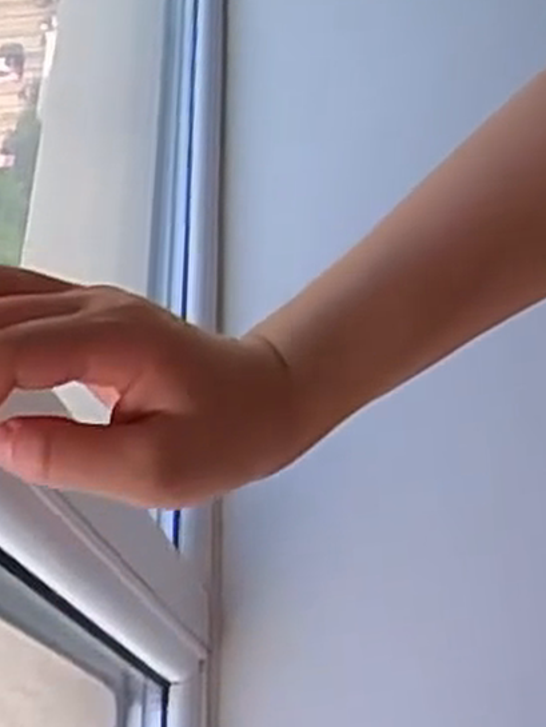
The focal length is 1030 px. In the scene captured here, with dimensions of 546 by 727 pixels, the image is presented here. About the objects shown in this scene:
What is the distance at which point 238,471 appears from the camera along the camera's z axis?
34.9 cm

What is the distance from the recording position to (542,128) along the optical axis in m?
0.391

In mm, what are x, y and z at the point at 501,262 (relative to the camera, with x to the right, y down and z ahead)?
(87, -38, 386)

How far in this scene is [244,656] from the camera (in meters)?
0.829

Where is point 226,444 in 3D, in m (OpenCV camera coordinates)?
(-0.014, 0.025, 0.339)

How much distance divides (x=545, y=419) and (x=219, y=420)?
61.2 centimetres

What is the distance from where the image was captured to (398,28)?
159.7 centimetres

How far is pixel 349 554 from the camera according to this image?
87.2 centimetres

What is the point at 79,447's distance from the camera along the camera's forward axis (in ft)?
1.047

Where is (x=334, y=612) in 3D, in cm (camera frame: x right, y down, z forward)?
(5.1, 19.4, 85.6)

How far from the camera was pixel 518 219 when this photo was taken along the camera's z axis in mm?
385

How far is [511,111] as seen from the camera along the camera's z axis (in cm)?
39.6

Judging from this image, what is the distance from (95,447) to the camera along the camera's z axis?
0.319m
